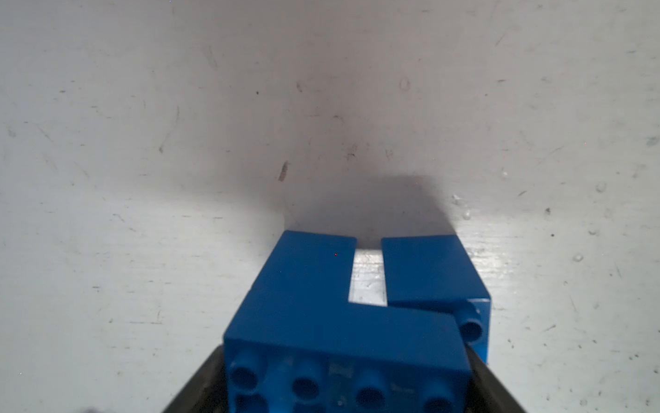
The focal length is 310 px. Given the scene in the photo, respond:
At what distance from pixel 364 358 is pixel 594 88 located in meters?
0.110

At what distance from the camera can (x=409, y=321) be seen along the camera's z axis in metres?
0.089

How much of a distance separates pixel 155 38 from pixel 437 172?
114mm

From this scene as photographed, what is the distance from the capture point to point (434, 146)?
11.4cm

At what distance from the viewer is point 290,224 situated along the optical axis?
0.134 m

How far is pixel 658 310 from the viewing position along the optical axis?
130 millimetres

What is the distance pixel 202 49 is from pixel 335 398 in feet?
0.370

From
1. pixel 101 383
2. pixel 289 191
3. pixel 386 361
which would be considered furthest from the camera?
pixel 101 383

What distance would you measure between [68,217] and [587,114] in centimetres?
21.2

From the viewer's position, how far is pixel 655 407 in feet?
0.491

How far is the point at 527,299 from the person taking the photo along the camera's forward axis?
13.5 cm

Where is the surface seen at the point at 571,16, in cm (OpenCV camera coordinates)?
(7.7, -5.7, 9.3)

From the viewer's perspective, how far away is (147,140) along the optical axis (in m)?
0.126

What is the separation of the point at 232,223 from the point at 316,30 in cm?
8.0

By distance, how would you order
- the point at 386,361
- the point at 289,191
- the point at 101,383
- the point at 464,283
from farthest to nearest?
1. the point at 101,383
2. the point at 289,191
3. the point at 464,283
4. the point at 386,361

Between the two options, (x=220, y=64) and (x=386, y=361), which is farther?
(x=220, y=64)

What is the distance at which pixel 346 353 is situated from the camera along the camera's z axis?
8.0cm

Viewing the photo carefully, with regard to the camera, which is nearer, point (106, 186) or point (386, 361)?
point (386, 361)

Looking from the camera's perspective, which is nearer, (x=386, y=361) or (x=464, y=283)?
(x=386, y=361)

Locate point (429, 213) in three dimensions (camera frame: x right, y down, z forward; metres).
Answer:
(0.040, 0.002, 0.125)

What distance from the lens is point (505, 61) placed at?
0.100 meters

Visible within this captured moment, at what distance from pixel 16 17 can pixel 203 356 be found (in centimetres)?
15.5

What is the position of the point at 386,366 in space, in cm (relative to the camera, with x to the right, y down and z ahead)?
(1.4, 3.6, 8.0)
